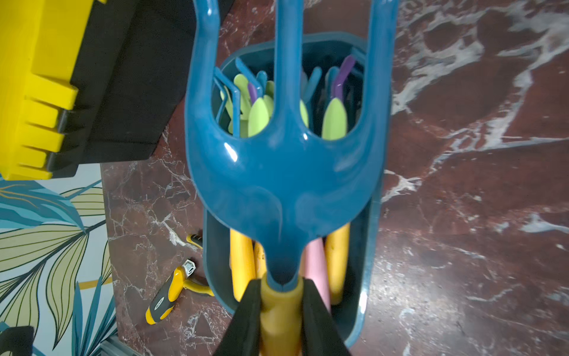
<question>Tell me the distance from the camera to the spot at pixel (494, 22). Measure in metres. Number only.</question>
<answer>0.154</answer>
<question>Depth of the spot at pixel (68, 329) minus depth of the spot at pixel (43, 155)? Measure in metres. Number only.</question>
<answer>0.232</answer>
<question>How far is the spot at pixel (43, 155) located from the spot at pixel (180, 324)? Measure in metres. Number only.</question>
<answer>0.310</answer>
